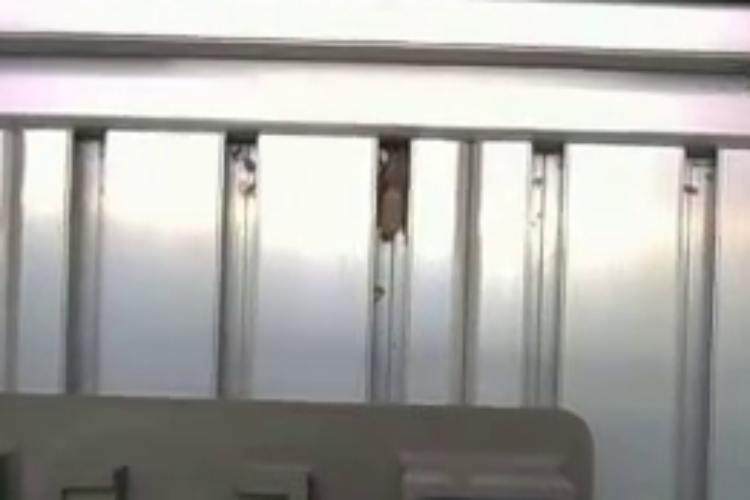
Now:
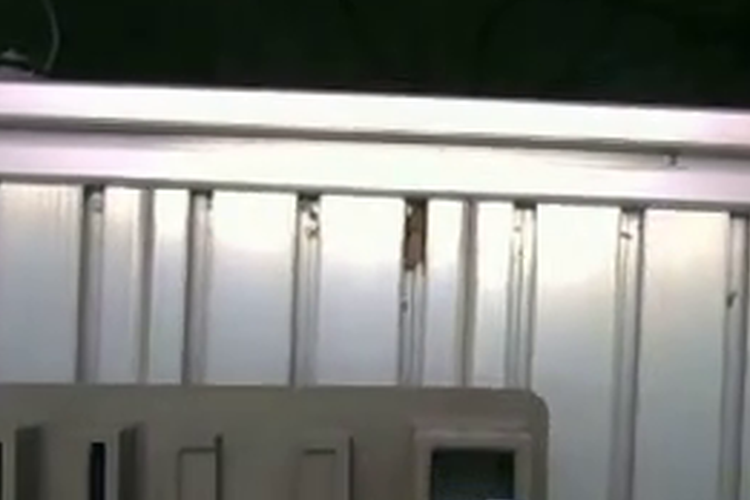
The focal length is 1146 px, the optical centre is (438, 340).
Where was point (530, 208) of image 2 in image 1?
[555, 151]
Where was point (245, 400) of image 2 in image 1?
[156, 418]
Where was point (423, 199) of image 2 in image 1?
[404, 139]
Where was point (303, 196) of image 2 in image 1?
[233, 137]
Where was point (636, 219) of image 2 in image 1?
[705, 166]
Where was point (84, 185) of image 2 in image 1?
out of view
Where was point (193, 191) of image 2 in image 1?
[79, 131]
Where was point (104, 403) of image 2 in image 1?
out of view
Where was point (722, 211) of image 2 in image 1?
out of view
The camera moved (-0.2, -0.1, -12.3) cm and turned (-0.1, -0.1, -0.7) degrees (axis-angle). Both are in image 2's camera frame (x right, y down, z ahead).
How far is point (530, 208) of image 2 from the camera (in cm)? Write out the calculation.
Match in image 1: (555, 151)
Lens distortion: small
Corrected for the turn = (555, 151) rotated by (0.1, 0.1, 0.7) degrees = (559, 150)
Parallax in y = 150 - 208 = -58 px
Pixels from centre = 150 - 340 = -190 px
Depth = (focal length * move down - pixels from centre * move ahead) / parallax = (1146 * (-0.1) - (-190) * (-12.3)) / (-58) = (-114.6 - 2337) / (-58) = -2451.6 / (-58) = 42.3 cm
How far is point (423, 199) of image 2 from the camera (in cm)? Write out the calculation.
Match in image 1: (404, 139)
Lens distortion: small
Corrected for the turn = (404, 139) rotated by (0.1, 0.1, 0.7) degrees = (408, 137)
Parallax in y = 137 - 199 = -62 px
Pixels from centre = 137 - 340 = -203 px
Depth = (focal length * move down - pixels from centre * move ahead) / parallax = (1146 * (-0.1) - (-203) * (-12.3)) / (-62) = (-114.6 - 2496.9) / (-62) = -2611.5 / (-62) = 42.1 cm
